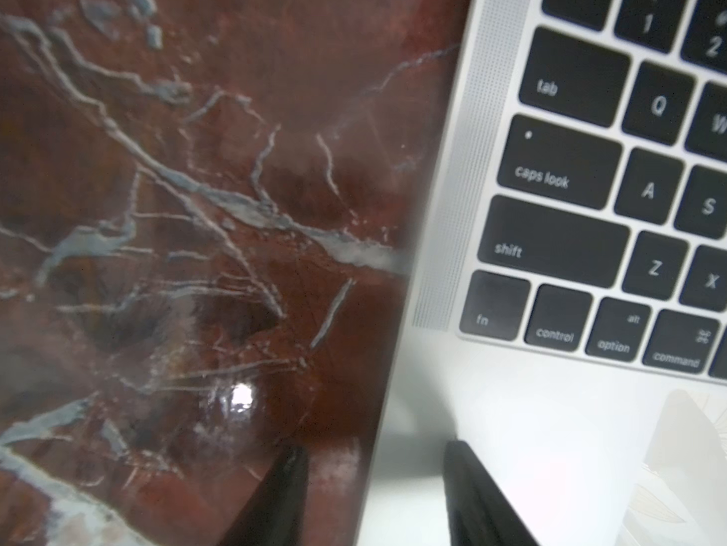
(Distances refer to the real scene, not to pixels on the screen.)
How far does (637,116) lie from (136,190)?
0.126 m

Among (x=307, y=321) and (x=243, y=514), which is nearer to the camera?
(x=243, y=514)

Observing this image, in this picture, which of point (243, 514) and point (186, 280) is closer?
point (243, 514)

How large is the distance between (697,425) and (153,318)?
16.5 cm

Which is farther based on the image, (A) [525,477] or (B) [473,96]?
(A) [525,477]

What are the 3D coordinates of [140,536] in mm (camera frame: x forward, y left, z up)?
(106, 68, -75)

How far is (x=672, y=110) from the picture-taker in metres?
0.080

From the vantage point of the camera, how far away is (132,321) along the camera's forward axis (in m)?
0.092

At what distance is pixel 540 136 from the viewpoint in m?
0.080

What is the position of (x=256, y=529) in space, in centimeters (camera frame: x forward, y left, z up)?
(6.5, 2.0, -4.5)

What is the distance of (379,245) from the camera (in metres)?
0.092

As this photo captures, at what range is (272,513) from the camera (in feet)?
0.228

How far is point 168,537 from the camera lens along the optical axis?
4.18 inches

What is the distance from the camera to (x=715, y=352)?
0.315ft

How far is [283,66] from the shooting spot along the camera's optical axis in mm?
82

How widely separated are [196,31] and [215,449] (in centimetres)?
10.5

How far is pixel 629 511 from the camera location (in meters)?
0.108

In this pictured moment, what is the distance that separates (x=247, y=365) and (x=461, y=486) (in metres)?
0.062

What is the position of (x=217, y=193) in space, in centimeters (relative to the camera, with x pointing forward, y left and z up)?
(8.7, 3.7, 1.9)

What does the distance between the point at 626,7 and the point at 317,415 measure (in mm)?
126
